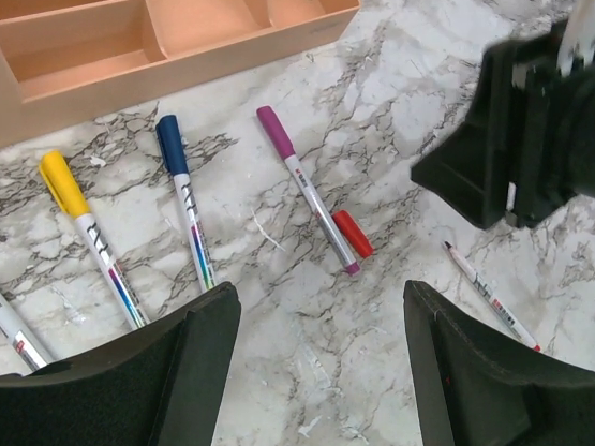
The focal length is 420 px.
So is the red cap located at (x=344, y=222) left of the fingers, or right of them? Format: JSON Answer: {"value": "right"}
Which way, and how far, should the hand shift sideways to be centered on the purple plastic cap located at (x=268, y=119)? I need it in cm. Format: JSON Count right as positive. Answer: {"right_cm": -4.4}
